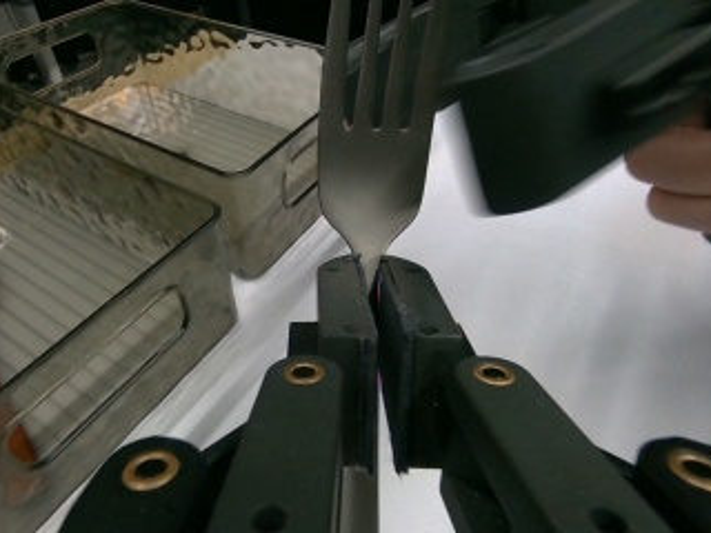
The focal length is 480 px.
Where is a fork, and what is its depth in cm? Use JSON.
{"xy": [374, 145], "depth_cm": 9.8}
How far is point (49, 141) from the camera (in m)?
0.268
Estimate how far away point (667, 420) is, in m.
0.227
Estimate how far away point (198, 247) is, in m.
0.203
